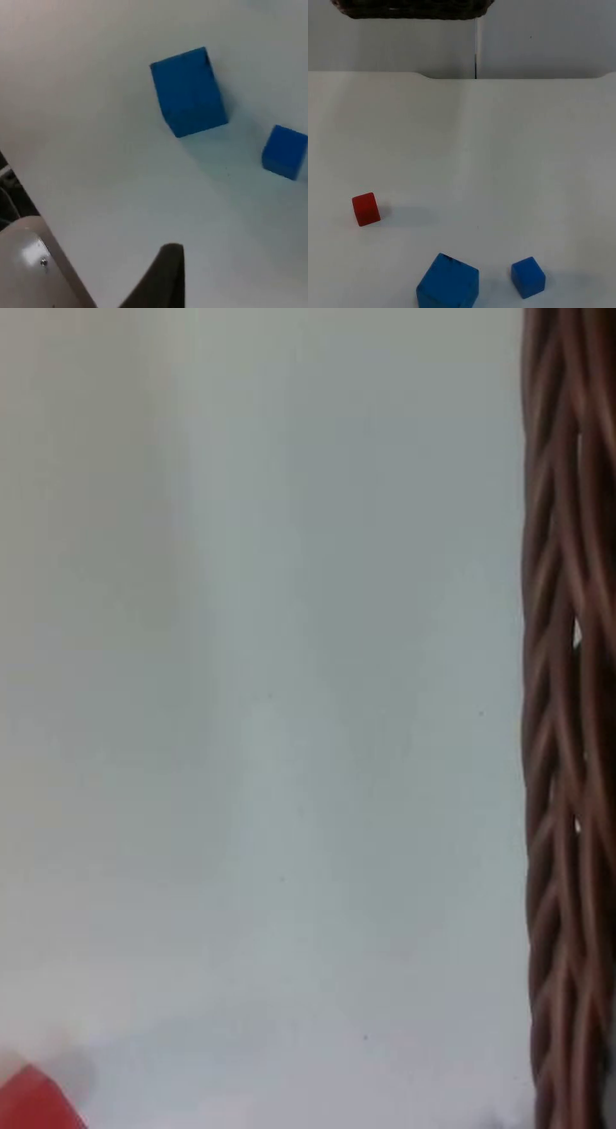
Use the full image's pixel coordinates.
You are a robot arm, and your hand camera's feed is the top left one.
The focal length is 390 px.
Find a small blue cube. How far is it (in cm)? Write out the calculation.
Pixel: (286, 151)
Edge pixels: (276, 173), (293, 130)
Size in pixels = √((293 - 276)² + (173 - 130)²) = 46 px
True size ≈ 3.9 cm
Distance from the camera = focal length × true size / size in pixels = 390 × 3.9 / 46 = 33.1 cm
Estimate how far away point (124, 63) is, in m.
0.394
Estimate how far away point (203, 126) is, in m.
0.347
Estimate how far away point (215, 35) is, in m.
0.386
